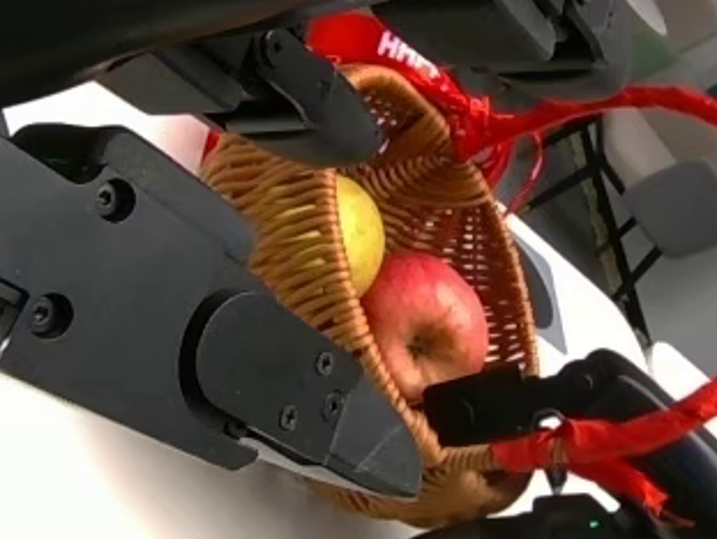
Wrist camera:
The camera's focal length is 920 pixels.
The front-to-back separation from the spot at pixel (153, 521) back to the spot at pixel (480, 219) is twelve centimetres.
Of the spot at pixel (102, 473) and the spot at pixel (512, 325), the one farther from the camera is the spot at pixel (512, 325).
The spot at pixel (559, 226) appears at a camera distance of three hundred twenty-one centimetres.
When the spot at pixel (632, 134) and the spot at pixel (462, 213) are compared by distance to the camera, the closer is the spot at pixel (462, 213).
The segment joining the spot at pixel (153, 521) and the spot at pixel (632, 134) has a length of two hundred eighty-four centimetres.
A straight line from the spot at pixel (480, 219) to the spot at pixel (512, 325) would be five centimetres long.
